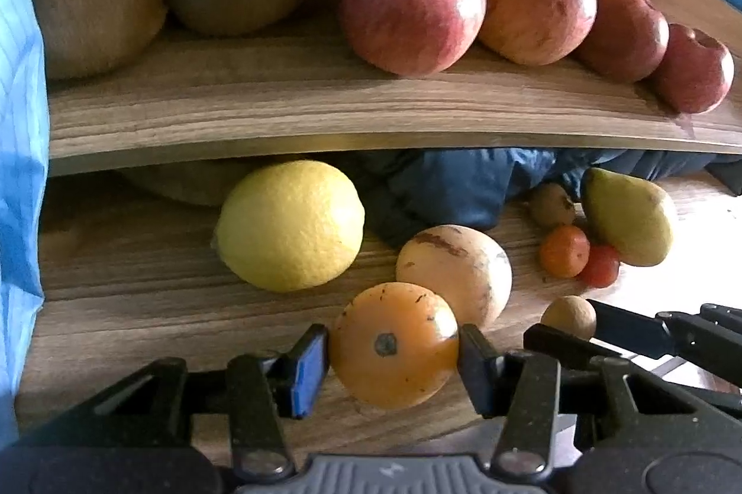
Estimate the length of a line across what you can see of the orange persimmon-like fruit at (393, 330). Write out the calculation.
Physical size ~ 4.3 cm
Opposite edges: (393, 282), (393, 408)
Apparent size = 408 - 282 = 126 px
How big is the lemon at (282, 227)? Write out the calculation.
Physical size ~ 6.2 cm
Opposite edges: (216, 242), (363, 210)
Apparent size = sqrt((363 - 216)**2 + (242 - 210)**2) = 150 px
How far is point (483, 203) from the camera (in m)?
0.212
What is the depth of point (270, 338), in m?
0.185
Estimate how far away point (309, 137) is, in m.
0.162
